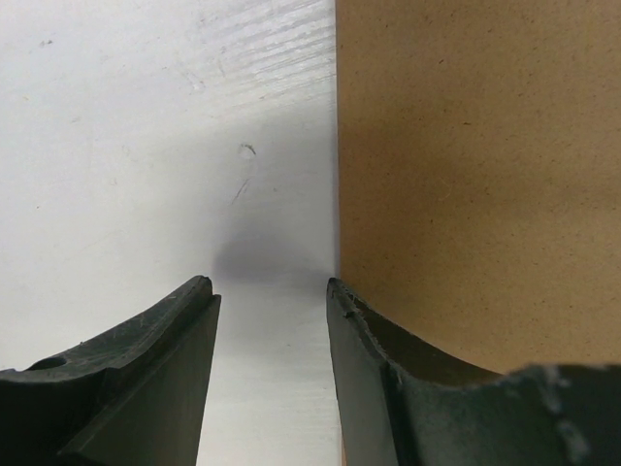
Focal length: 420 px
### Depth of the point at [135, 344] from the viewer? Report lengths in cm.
8 centimetres.

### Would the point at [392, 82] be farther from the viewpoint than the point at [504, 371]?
No.

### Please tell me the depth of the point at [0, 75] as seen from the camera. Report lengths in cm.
13 centimetres.

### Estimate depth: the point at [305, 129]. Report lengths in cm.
13 centimetres.

